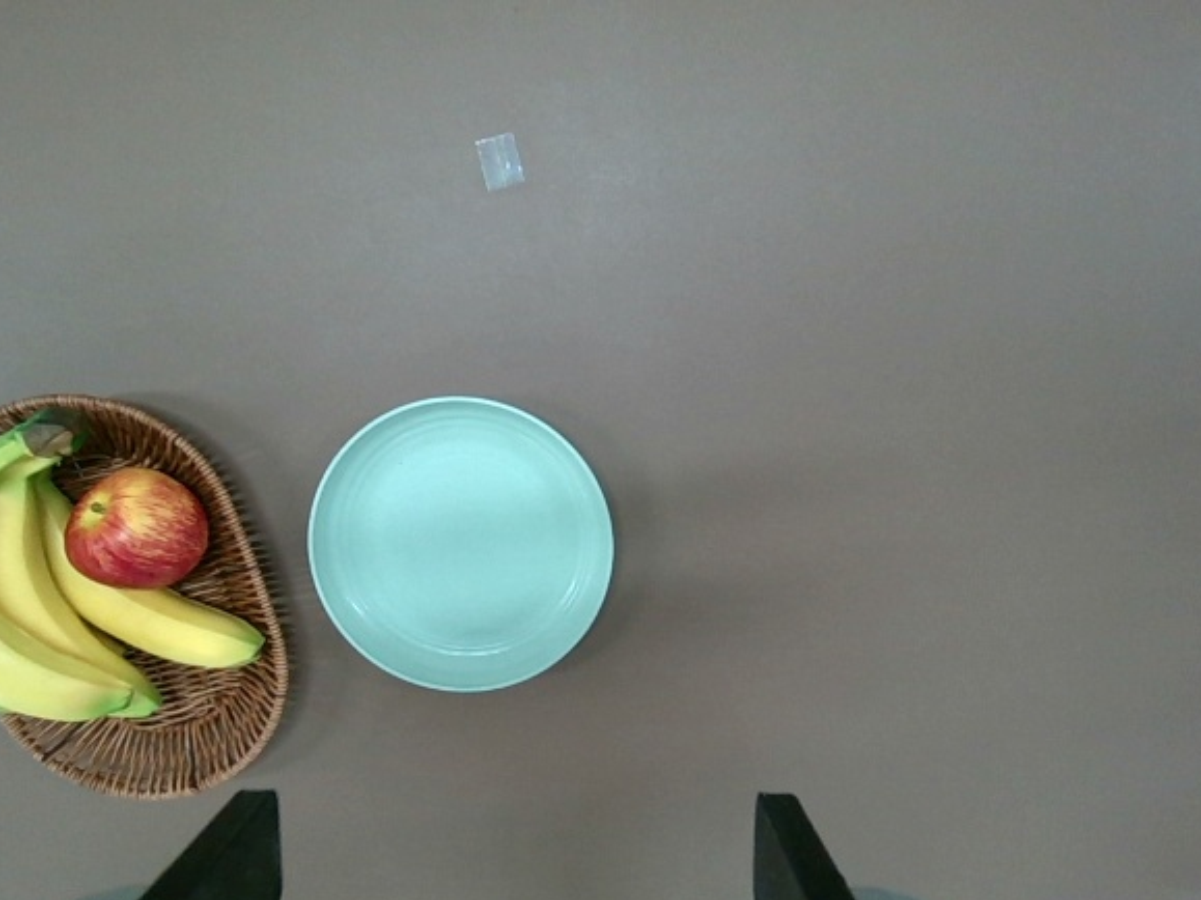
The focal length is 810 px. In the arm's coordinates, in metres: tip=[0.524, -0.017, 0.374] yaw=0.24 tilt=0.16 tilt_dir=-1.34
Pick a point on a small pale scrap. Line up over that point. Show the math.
Small pale scrap: at (503, 166)
Where the gripper would land: (554, 464)
Offset right in the picture ~ -0.028 m
Offset up in the picture ~ 0.185 m
Picture right, in the arm's axes = (cos(yaw), sin(yaw)) = (cos(0.24), sin(0.24)) = (0.971, 0.238)
Picture up, in the arm's axes = (-sin(yaw), cos(yaw)) = (-0.238, 0.971)
Move = offset right * picture right + offset up * picture up = -0.028 * (0.971, 0.238) + 0.185 * (-0.238, 0.971) = (-0.071, 0.173) m
New position = tip + move = (0.524, -0.017) + (-0.071, 0.173) = (0.453, 0.156) m
Distance to move = sqrt((-0.071)**2 + 0.173**2) = 0.187 m
Lined up to begin with (within 0.02 m)? 0.187 >= 0.02, so no
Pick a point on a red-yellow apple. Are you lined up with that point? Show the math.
Red-yellow apple: at (137, 529)
Where the gripper would land: (554, 464)
Offset right in the picture ~ -0.242 m
Offset up in the picture ~ -0.020 m
Picture right, in the arm's axes = (cos(yaw), sin(yaw)) = (cos(0.24), sin(0.24)) = (0.971, 0.238)
Picture up, in the arm's axes = (-sin(yaw), cos(yaw)) = (-0.238, 0.971)
Move = offset right * picture right + offset up * picture up = -0.242 * (0.971, 0.238) + (-0.020) * (-0.238, 0.971) = (-0.230, -0.077) m
New position = tip + move = (0.524, -0.017) + (-0.230, -0.077) = (0.294, -0.094) m
Distance to move = sqrt((-0.230)**2 + (-0.077)**2) = 0.243 m
Lined up (within 0.02 m)? 0.243 >= 0.02, so no
